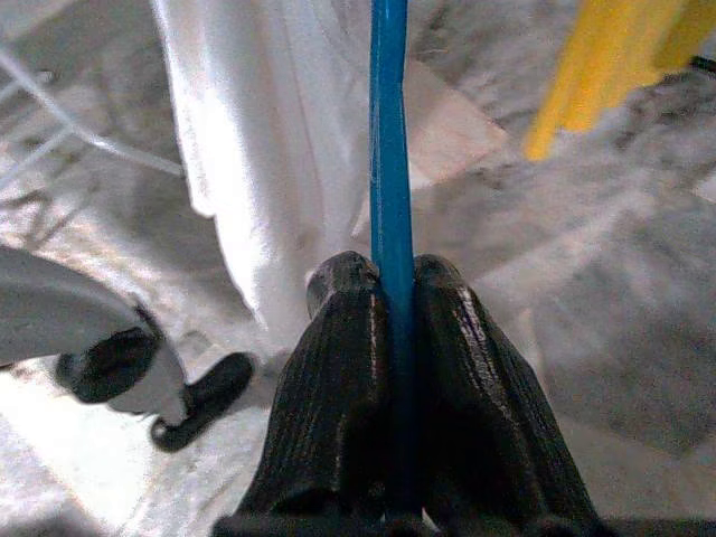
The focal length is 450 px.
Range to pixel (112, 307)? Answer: Approx. 38.8 centimeters
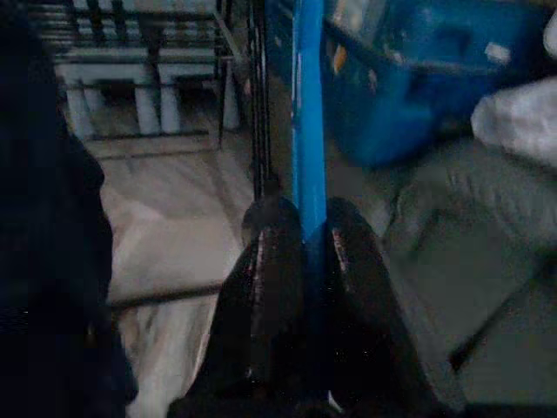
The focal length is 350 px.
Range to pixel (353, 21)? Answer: Approx. 51.7 centimeters
